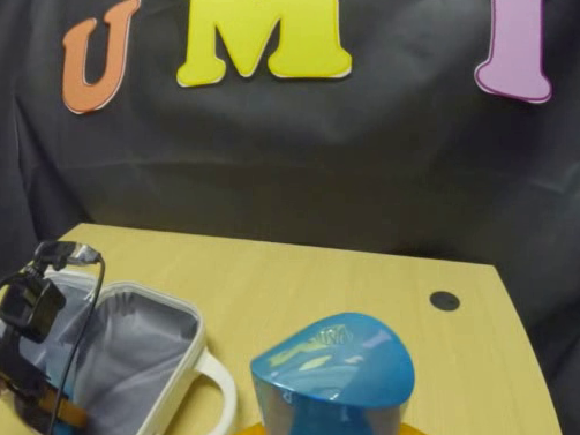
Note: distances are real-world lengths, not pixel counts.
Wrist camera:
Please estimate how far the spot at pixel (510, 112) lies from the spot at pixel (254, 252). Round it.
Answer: 0.59 m.
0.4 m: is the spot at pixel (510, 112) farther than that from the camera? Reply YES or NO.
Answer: YES.
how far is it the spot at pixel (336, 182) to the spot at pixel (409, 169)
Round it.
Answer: 0.14 m.
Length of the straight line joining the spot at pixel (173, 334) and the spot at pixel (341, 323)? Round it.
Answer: 0.45 m.
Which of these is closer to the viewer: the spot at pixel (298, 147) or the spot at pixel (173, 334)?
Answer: The spot at pixel (173, 334).
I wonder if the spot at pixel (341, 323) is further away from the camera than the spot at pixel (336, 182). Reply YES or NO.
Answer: NO.
